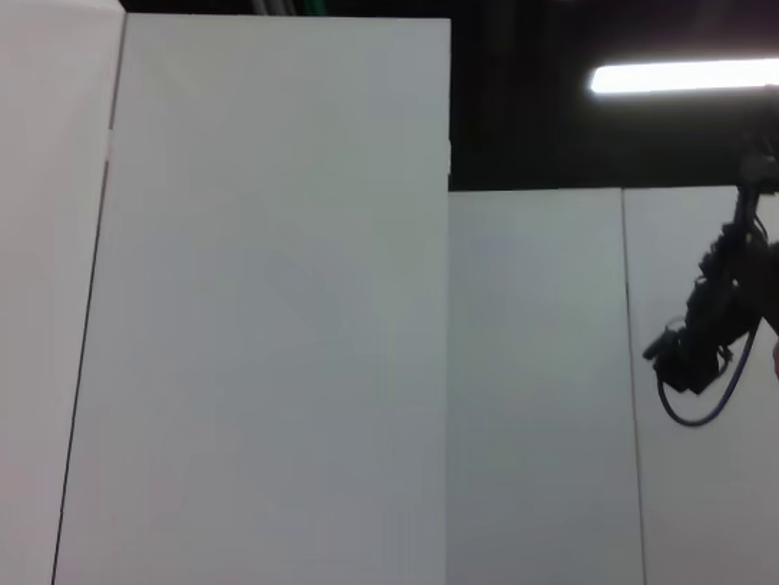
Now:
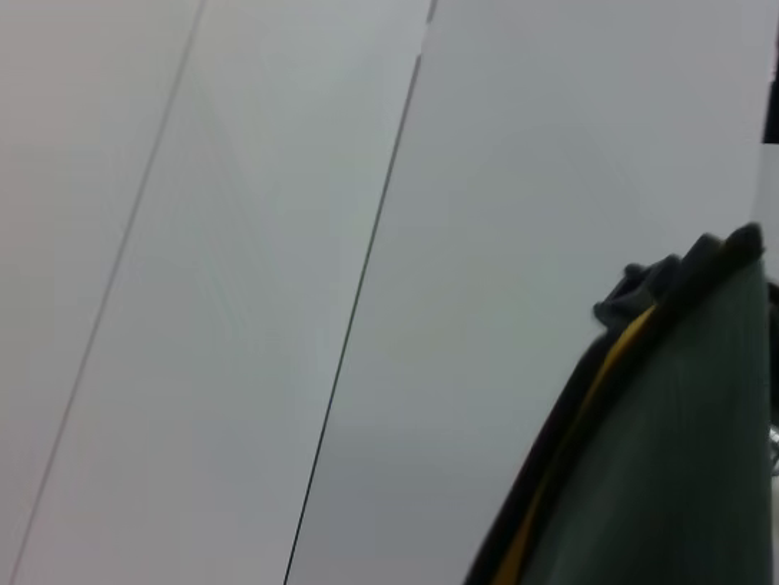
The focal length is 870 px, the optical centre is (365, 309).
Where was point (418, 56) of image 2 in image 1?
[105, 164]
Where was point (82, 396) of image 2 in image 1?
out of view
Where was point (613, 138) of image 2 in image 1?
[313, 238]
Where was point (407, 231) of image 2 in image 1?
[118, 354]
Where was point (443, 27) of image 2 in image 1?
[127, 132]
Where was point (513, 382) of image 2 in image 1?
[249, 500]
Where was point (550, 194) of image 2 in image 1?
[261, 300]
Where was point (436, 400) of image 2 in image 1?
[172, 534]
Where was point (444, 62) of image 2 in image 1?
[134, 168]
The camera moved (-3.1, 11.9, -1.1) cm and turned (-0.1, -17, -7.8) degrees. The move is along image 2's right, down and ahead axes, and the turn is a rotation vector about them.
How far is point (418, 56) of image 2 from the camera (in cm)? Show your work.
In image 1: (105, 164)
Lens distortion: small
With the camera's turn undone = (105, 164) rotated by (0.1, 17, 7.8) degrees = (391, 153)
Disparity in y = 153 - 56 = 97 px
Pixels from centre = 153 - 309 = -156 px
Depth = (focal length · move down - pixels from centre · move ahead) / disparity = (870 · 11.9 - (-156) · (-1.1)) / 97 = (10353 - 171.6) / 97 = 10181.4 / 97 = 105.0 cm
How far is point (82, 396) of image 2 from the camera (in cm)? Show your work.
In image 1: out of view, so can't triangulate
Estimated depth ≈ 59.1 cm
